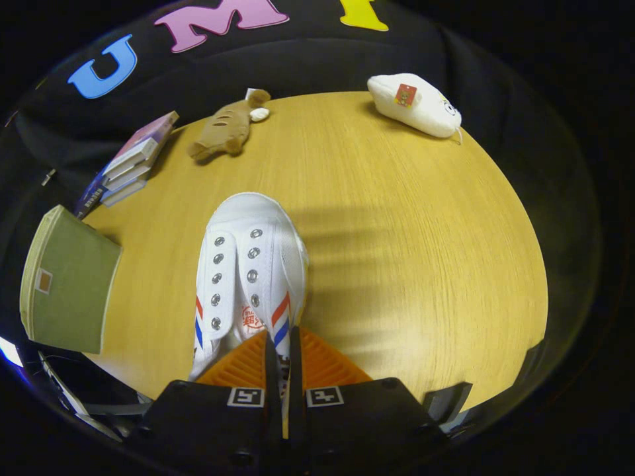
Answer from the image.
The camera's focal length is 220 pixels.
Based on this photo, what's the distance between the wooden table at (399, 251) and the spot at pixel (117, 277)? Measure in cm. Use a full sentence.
The distance of the wooden table at (399, 251) from the spot at pixel (117, 277) is about 46.4 cm.
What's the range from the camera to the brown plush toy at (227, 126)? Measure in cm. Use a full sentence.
The estimated depth of the brown plush toy at (227, 126) from the camera is 35.0 cm.
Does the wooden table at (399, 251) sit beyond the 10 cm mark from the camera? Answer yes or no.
Yes.
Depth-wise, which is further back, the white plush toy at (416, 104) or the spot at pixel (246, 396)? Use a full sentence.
For the white plush toy at (416, 104) versus the spot at pixel (246, 396), the deeper object is the white plush toy at (416, 104).
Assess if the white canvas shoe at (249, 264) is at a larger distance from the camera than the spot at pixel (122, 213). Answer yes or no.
No.
